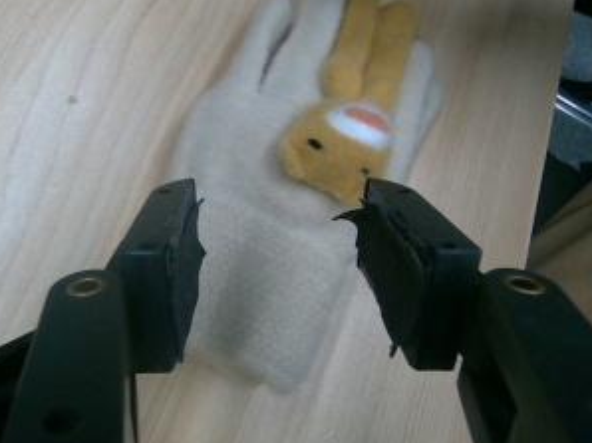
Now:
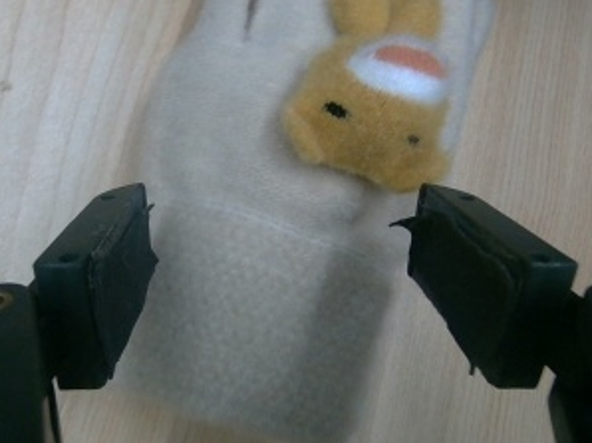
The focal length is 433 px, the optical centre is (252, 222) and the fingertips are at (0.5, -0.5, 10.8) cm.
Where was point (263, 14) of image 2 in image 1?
[273, 76]
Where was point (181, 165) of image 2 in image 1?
[203, 171]
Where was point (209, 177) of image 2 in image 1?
[222, 181]
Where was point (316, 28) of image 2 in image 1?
[310, 90]
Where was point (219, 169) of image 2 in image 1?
[230, 176]
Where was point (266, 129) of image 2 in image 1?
[266, 152]
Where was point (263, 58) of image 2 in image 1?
[270, 105]
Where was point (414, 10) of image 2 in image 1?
[378, 88]
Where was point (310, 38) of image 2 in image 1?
[305, 97]
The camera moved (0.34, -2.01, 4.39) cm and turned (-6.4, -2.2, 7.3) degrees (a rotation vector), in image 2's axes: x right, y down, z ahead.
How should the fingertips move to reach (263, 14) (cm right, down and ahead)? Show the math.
In image 1: (273, 76)
Lens distortion: small
With the camera's turn undone = (273, 76) rotated by (6.4, 2.2, -7.3) degrees = (268, 17)
Disparity in x = 268 - 263 = 5 px, too small to triangulate
Estimated depth ≈ 12.8 cm
Right of the camera = (x - centre x) * depth / focal length = (263 - 252) * 12.8 / 433 = 0.3 cm
Down from the camera = (y - centre y) * depth / focal length = (14 - 222) * 12.8 / 433 = -6.1 cm
From the fingertips = (right, down, depth) - fingertips = (0.3, -6.1, 12.8) - (0.5, -0.5, 10.8) = (-0.2, -5.6, 2.0) cm
Is that point where the fingertips would close? no
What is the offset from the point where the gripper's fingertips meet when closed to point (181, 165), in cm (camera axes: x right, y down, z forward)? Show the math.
In image 1: (203, 171)
Lens distortion: small
With the camera's turn undone = (203, 171) rotated by (6.4, 2.2, -7.3) degrees = (210, 127)
Disparity in y = 127 - 165 = -38 px
Pixels from centre = 127 - 222 = -95 px
Depth = (focal length * move down - pixels from centre * move ahead) / disparity = (433 * (-2.01) - (-95) * 4.39) / (-38) = (-870.33 - (-417.05)) / (-38) = -453.28 / (-38) = 11.9 cm
Right of the camera = (x - centre x) * depth / focal length = (181 - 252) * 11.9 / 433 = -2.0 cm
Down from the camera = (y - centre y) * depth / focal length = (165 - 222) * 11.9 / 433 = -1.6 cm
From the fingertips = (right, down, depth) - fingertips = (-2.0, -1.6, 11.9) - (0.5, -0.5, 10.8) = (-2.5, -1.1, 1.1) cm
Is that point where the fingertips would close? maybe
